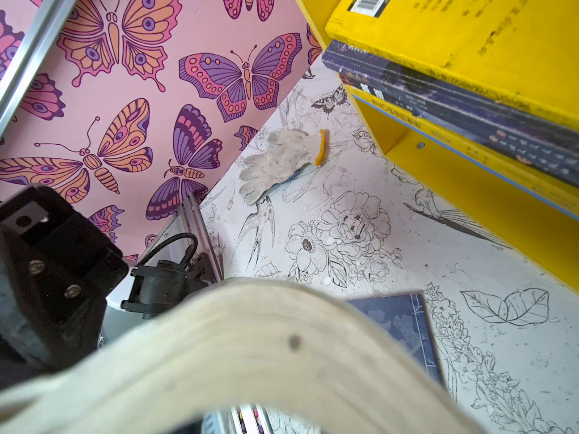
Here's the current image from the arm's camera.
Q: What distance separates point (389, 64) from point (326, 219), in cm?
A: roughly 25.5 centimeters
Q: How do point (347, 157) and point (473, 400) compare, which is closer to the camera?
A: point (473, 400)
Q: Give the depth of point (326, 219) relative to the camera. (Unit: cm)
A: roughly 40.8 centimeters
